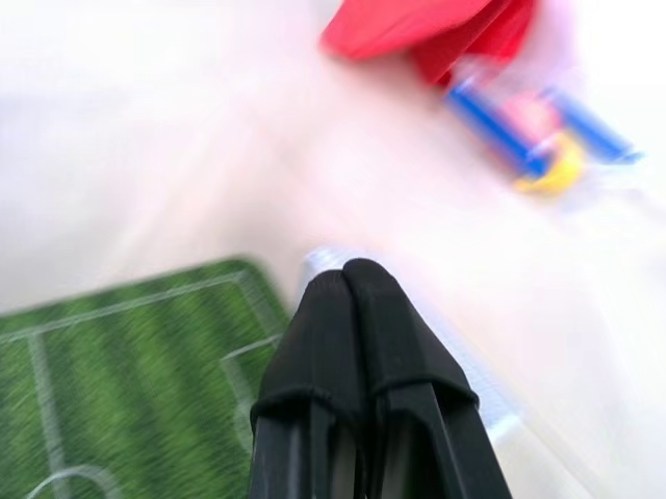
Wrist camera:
How far does pixel (357, 290) lie from the point of view of this shot? Round it. Spell it out. Eight centimetres
If I drew a straight line from pixel (552, 160) to pixel (372, 278), how long would it be? Round it. Spell it out. Thirty-nine centimetres
Would you say pixel (59, 319) sits under 12 centimetres away from the camera? No
Of the two, pixel (507, 197) and pixel (372, 278), which one is farther back? Pixel (507, 197)
What is the true 3D distance from pixel (357, 290) to pixel (507, 197)? Round it. Spell it out. Thirty-seven centimetres
please estimate depth for pixel (552, 160)
Round it. Spell it out. Thirty-nine centimetres
